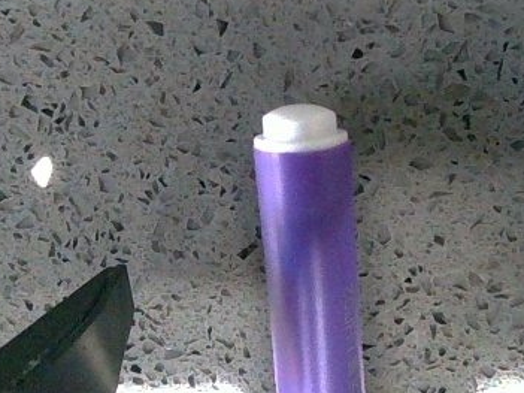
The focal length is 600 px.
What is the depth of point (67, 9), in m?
0.102
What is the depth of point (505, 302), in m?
0.106
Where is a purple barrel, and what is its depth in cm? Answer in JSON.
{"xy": [312, 322], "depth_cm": 9.9}
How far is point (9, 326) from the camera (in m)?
0.114
